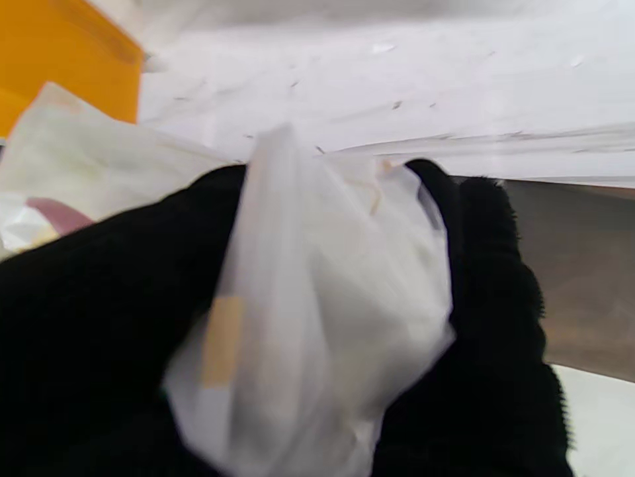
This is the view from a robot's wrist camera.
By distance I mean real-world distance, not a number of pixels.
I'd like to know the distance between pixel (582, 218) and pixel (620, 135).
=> Close to 17.3cm.
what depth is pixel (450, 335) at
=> The camera is 7.3cm from pixel (450, 335).
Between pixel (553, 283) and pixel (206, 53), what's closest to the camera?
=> Going with pixel (206, 53).
